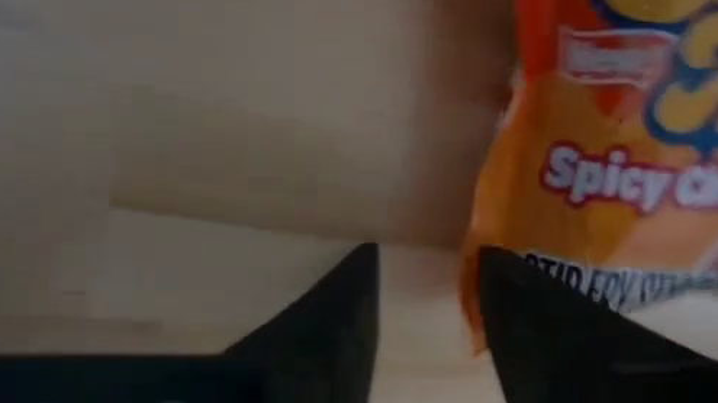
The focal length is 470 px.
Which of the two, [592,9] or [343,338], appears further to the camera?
[592,9]

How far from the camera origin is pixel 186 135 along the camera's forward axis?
0.261 feet

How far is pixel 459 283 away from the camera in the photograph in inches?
4.47

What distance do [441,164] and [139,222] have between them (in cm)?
5.9

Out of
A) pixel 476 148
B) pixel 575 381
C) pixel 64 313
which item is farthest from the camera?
pixel 476 148

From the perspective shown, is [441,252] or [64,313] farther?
[441,252]

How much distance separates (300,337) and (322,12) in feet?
0.17

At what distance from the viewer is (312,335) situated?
6.4 centimetres

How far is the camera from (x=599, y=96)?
0.308ft

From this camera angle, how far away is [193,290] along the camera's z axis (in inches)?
3.54

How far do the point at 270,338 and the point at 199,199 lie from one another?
0.03 meters

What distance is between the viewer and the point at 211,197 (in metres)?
0.09

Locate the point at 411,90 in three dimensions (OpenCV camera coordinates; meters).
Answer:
(0.010, -0.022, 0.092)

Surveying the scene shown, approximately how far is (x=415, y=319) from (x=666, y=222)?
6.3 centimetres

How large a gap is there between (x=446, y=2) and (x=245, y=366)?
7.7cm

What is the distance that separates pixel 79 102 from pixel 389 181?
5.6 cm

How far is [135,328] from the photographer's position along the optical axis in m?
0.09

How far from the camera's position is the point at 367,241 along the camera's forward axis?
0.331 feet

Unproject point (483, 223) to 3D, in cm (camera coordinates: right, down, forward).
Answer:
(2.8, 0.5, 10.4)

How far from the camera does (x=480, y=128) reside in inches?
3.99

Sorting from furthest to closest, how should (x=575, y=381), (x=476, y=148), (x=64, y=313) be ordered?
(x=476, y=148) → (x=64, y=313) → (x=575, y=381)

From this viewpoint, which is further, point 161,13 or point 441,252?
point 441,252

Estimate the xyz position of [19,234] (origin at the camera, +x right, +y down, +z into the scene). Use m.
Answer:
(-0.052, 0.005, 0.076)
